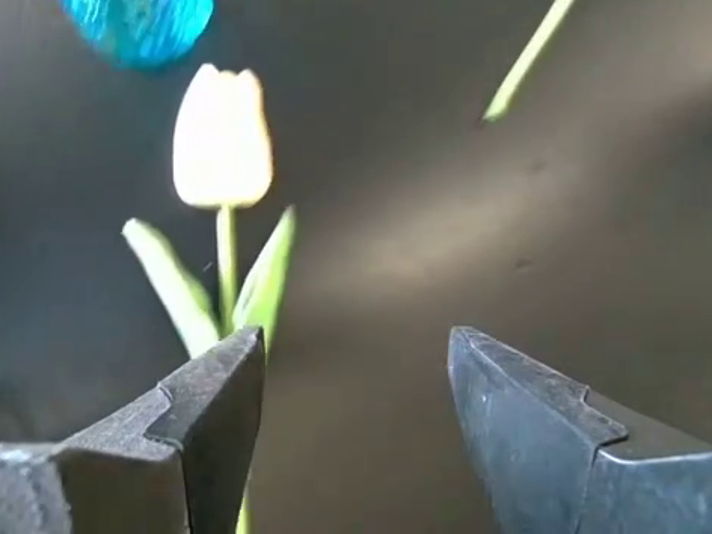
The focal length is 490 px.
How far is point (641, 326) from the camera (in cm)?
23.5
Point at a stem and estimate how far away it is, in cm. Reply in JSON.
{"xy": [227, 211], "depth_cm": 19.7}
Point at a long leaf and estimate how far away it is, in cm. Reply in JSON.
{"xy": [180, 290], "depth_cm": 18.3}
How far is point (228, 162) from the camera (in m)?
0.20
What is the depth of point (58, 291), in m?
0.18
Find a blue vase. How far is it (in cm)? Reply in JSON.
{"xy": [142, 26], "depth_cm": 17.7}
